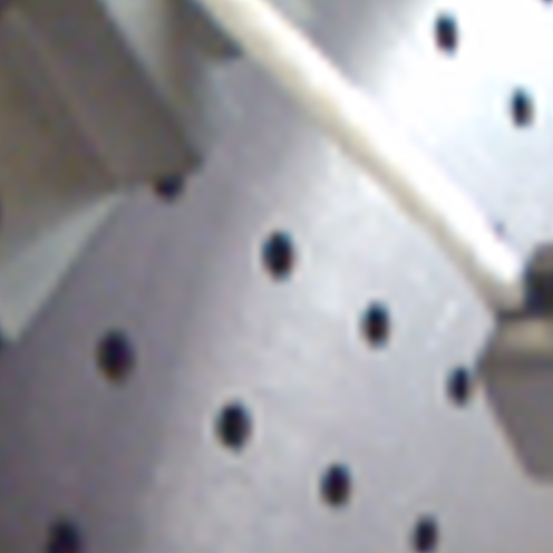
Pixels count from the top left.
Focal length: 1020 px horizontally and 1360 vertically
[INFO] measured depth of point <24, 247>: 15.3 centimetres
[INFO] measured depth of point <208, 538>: 17.6 centimetres
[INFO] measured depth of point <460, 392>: 21.6 centimetres
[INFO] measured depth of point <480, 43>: 21.5 centimetres
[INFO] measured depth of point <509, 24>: 22.0 centimetres
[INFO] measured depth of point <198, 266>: 17.5 centimetres
